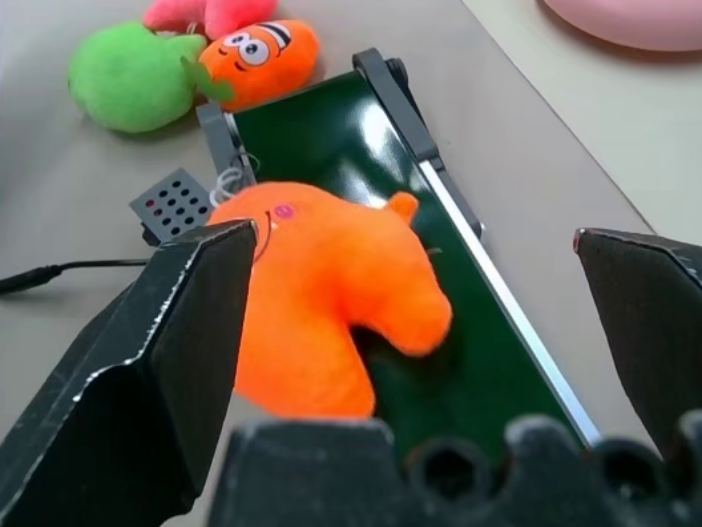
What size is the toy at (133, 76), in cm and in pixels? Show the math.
Real size ≈ 7.5 cm
Edge pixels: (122, 131), (143, 28)
Size in the image = √((143 − 122)² + (131 − 28)²) = 105 px
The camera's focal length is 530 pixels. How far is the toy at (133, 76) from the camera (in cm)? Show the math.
Distance = focal length × real size ÷ size in the image = 530 × 7.5 ÷ 105 = 37.9 cm
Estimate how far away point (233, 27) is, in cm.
38.5
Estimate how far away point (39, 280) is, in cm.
30.1
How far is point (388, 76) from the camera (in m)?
0.299
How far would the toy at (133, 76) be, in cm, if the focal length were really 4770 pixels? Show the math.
Distance = focal length × real size ÷ size in the image = 4770 × 7.5 ÷ 105 = 340.7 cm
